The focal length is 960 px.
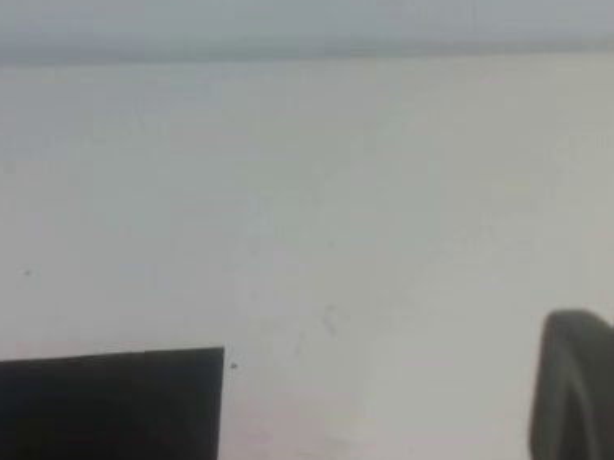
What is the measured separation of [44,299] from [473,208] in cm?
28.1

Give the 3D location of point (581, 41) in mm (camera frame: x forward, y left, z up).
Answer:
(791, -218, 151)

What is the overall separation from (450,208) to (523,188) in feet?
0.166

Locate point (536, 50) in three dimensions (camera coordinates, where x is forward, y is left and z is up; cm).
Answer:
(79.8, -18.4, 14.5)

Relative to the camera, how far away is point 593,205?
2.065 ft

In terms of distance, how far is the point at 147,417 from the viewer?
469 mm

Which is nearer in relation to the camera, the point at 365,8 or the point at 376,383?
the point at 376,383

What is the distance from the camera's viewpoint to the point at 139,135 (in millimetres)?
740

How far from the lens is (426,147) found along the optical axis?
2.279 feet

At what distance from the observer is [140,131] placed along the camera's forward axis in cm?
74.4

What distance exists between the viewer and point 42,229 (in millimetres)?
655

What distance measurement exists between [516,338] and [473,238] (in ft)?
0.287

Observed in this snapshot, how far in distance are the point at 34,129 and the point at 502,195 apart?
14.50 inches

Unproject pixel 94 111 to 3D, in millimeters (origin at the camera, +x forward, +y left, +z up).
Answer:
(773, 173, 96)

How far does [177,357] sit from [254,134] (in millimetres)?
270

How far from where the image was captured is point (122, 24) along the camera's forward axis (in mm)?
815

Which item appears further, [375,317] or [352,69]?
[352,69]

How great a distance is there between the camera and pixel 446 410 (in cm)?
50.8

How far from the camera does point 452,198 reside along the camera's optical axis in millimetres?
647

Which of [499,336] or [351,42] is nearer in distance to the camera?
[499,336]

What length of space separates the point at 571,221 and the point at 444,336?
0.130 metres
